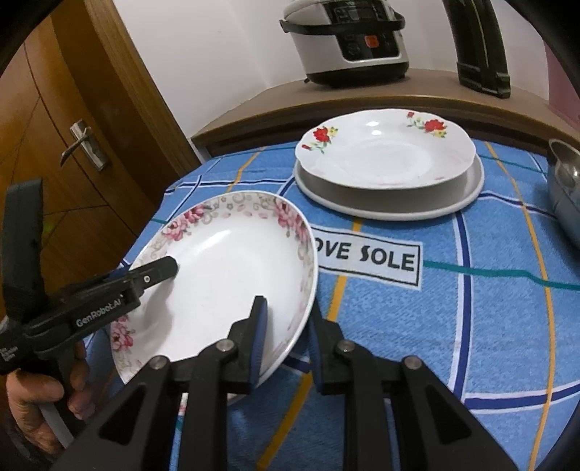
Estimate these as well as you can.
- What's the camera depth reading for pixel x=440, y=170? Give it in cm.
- About 15.1 cm from the camera.
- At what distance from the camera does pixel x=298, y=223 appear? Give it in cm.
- Roughly 13.9 cm from the viewpoint.
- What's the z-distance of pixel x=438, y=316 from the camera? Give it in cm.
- I'd estimate 9.6 cm.
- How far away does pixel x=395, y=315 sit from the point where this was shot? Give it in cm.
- 10.7 cm from the camera.
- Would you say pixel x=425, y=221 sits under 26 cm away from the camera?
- yes
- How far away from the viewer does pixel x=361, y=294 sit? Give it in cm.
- 12.2 cm or so.
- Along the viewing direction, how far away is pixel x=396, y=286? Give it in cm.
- Roughly 11.7 cm.
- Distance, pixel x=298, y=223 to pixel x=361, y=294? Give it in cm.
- 5.8 cm
